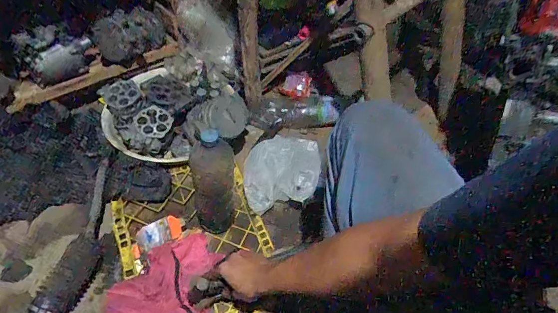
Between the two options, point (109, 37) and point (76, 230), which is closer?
point (76, 230)

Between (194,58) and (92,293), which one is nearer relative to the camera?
(92,293)

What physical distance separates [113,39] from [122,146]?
0.969 feet

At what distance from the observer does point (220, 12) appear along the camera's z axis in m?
0.936

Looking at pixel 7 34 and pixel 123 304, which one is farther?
pixel 7 34

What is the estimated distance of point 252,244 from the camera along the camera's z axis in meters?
0.835

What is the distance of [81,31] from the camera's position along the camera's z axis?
3.054ft

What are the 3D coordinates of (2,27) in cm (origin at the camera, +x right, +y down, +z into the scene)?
(-60.7, -28.3, 78.7)

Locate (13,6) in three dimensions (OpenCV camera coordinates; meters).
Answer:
(-0.561, -0.317, 0.759)

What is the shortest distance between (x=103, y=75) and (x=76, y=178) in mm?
331

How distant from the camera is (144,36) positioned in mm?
987

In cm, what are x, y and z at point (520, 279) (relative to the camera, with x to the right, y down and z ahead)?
(24.7, 12.6, 36.6)

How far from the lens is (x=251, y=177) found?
0.902 m

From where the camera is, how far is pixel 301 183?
85.4 cm

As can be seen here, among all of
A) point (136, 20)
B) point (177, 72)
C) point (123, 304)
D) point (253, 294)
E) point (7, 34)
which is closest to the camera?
point (253, 294)

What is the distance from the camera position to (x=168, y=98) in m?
0.938

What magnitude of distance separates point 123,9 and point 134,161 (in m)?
0.375

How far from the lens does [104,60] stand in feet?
3.283

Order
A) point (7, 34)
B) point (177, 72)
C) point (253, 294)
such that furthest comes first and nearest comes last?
1. point (177, 72)
2. point (7, 34)
3. point (253, 294)

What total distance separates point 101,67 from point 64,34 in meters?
0.146

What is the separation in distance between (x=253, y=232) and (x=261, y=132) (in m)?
0.300

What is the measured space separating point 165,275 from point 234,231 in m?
0.186

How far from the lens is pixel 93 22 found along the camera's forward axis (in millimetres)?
911
